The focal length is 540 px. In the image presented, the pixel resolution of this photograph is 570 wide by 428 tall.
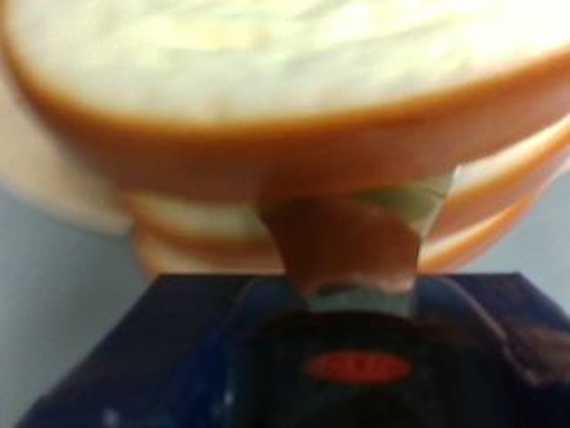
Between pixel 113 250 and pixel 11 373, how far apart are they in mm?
40

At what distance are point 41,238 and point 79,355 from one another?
0.033m

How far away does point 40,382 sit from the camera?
0.140 meters

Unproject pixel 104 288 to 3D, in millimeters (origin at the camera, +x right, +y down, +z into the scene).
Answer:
(-50, 20, 144)

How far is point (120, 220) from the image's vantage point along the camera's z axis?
134 millimetres

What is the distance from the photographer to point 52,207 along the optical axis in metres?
0.136

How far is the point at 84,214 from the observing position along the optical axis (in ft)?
0.443

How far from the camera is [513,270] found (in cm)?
14.2

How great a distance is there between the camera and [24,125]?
0.140m

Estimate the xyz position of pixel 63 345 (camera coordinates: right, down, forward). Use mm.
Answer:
(-60, 34, 142)

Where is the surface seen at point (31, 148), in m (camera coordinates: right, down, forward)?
(-0.067, -0.016, 0.139)

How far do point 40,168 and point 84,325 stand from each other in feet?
0.137

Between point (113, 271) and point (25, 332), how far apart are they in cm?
2.7

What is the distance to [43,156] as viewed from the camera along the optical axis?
5.44 inches

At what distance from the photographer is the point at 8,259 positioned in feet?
0.484

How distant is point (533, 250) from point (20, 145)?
0.135 m

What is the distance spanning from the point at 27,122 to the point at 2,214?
0.028 metres

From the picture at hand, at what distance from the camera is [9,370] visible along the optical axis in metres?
0.141
